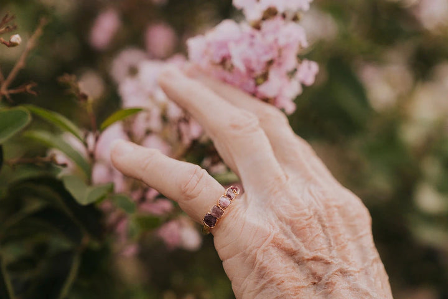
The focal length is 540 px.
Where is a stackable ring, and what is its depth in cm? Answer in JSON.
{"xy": [219, 208], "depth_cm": 19.2}
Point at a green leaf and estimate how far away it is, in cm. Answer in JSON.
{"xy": [60, 146], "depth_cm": 21.4}
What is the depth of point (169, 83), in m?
0.221
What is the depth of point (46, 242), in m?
0.244
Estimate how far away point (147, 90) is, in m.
0.246
